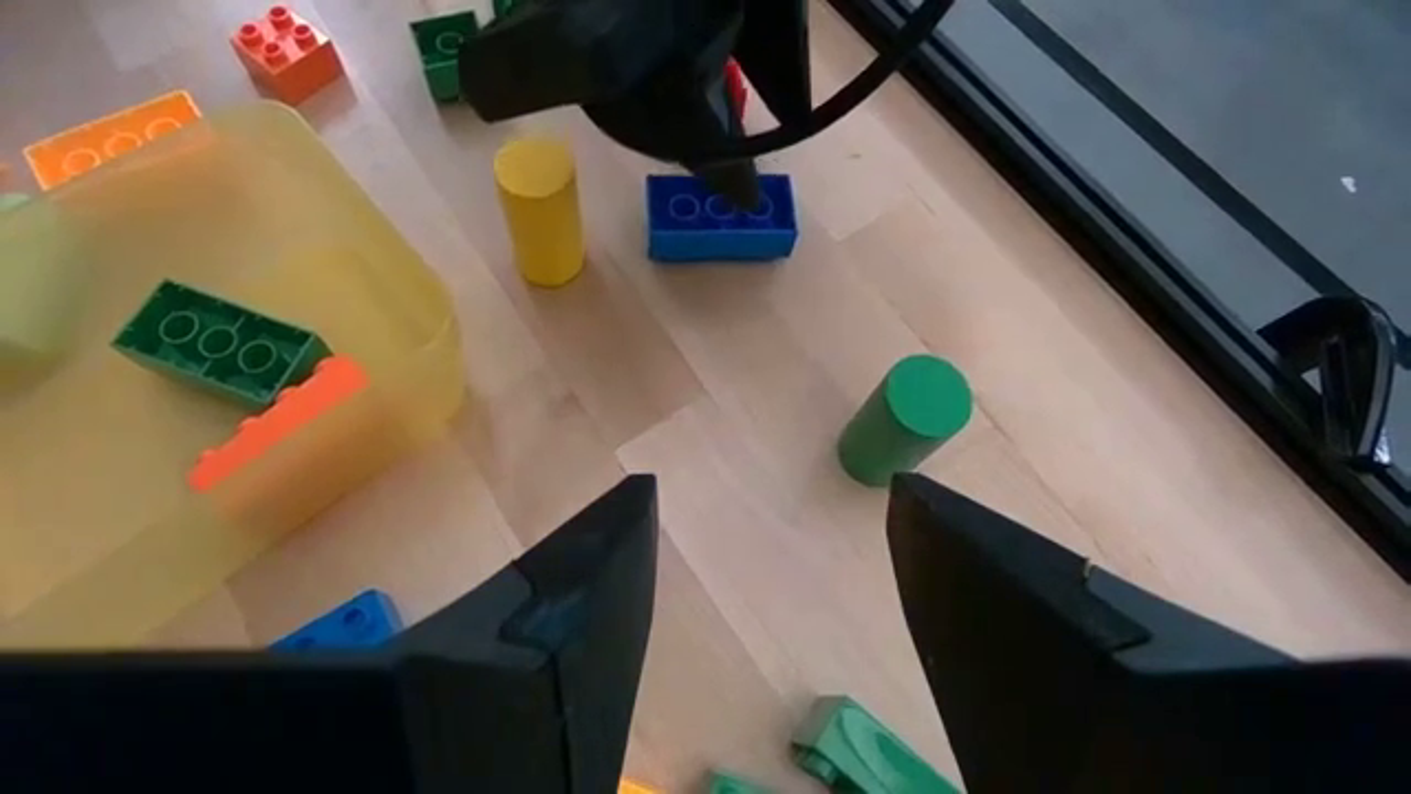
From the camera's view, to reach the upright yellow plastic cylinder @ (x=541, y=210), which way must the upright green cylinder @ (x=905, y=420) travel horizontally? Return JSON. Answer: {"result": "left"}
To bring the upright yellow plastic cylinder @ (x=541, y=210) to the green studded bar, is the motion to the right or to the left in the image? Return JSON. Answer: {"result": "left"}
Is the upright yellow plastic cylinder @ (x=541, y=210) over 1.5 in across? Return JSON. Answer: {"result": false}
Would the green studded bar turn out narrow enough for fingers spreading to 0.9 in? Return JSON. Answer: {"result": false}
In terms of width, is the upright green cylinder @ (x=905, y=420) larger than 3 in? Return JSON. Answer: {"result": false}
Looking from the upright green cylinder @ (x=905, y=420) in the image, is the upright yellow plastic cylinder @ (x=541, y=210) up or down? Return JSON. Answer: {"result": "up"}
quick one: in the image, would the upright yellow plastic cylinder @ (x=541, y=210) go down or up to get to the green studded bar? Return JSON. Answer: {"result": "down"}
